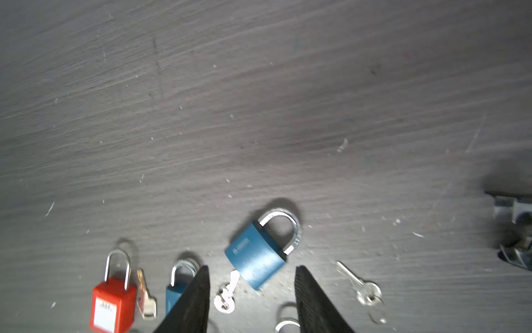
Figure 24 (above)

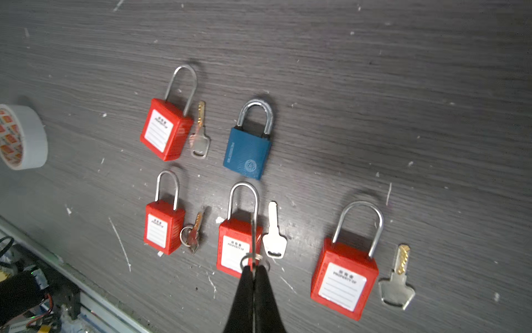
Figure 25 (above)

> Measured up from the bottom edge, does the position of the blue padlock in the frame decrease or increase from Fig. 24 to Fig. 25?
increase
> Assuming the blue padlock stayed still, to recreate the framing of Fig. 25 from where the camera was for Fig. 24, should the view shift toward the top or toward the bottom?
toward the bottom
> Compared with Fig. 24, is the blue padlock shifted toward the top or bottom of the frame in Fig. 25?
top
